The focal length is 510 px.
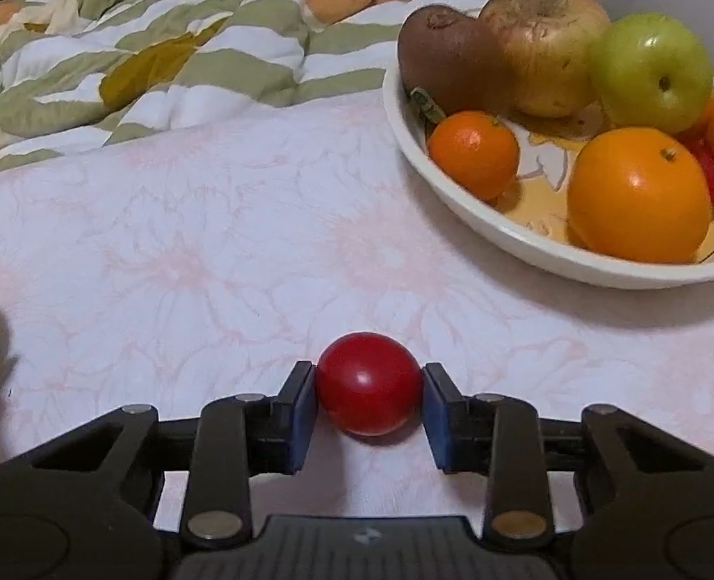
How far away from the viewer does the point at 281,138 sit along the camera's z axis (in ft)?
0.814

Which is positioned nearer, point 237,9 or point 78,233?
point 78,233

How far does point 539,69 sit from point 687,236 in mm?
100

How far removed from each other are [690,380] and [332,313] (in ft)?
0.452

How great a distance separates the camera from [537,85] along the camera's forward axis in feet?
0.691

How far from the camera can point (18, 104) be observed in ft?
1.887

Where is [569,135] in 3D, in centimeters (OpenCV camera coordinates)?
(10.6, -7.6, 23.6)

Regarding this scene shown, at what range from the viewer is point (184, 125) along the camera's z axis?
49.5 centimetres

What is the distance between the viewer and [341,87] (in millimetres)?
586

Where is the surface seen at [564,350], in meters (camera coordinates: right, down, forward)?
(0.074, 0.022, 0.176)

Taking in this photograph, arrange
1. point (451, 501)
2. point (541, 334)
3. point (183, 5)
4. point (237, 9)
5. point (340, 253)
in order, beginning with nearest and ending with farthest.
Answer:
point (451, 501) < point (541, 334) < point (340, 253) < point (237, 9) < point (183, 5)

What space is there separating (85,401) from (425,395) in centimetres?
12.5

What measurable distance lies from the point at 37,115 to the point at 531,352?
0.675 m

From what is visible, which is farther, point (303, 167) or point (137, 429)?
point (303, 167)

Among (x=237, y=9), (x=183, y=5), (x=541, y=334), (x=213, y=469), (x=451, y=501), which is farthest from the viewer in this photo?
(x=183, y=5)

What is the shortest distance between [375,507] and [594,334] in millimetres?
100

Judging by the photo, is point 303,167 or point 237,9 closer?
point 303,167

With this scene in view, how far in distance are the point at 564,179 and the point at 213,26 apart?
0.657 metres

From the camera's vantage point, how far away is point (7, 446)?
0.518 ft

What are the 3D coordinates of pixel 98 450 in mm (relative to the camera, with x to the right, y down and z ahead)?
(-46, 30, 82)

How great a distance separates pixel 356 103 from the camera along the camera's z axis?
0.862 ft

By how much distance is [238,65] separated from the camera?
54.3cm

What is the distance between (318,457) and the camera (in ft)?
0.520
